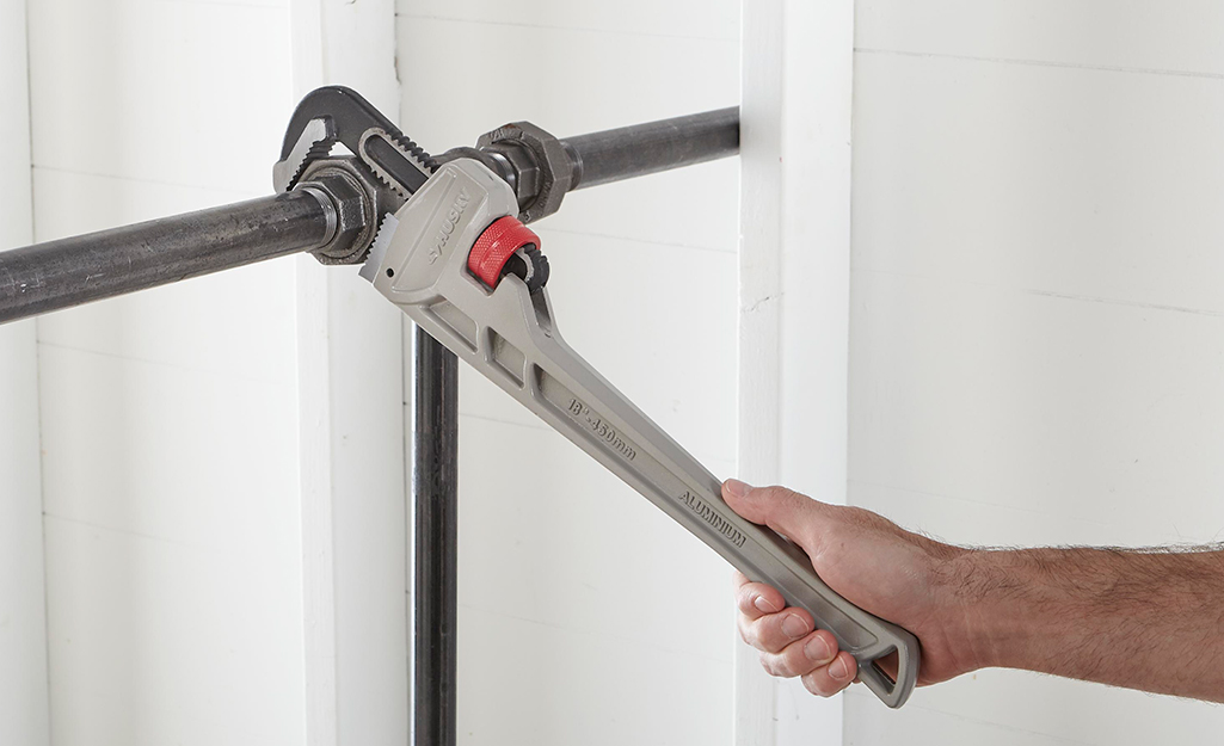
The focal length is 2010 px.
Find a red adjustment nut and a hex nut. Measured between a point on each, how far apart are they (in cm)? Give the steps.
Red adjustment nut: pixel (505, 251), depth ≈ 104.7 cm
Hex nut: pixel (345, 211), depth ≈ 106.8 cm
Gap across the image ≈ 8.9 cm
Depth gap = 106.8 - 104.7 = 2.1 cm
Straight-line distance = sqrt(gap across the image^2 + depth gap^2) = sqrt(8.9^2 + 2.1^2) = 9.1 cm
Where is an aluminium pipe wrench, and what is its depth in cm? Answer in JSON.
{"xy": [537, 369], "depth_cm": 106.5}
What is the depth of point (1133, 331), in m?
1.432
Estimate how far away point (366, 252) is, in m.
1.088
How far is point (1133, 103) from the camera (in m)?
1.400
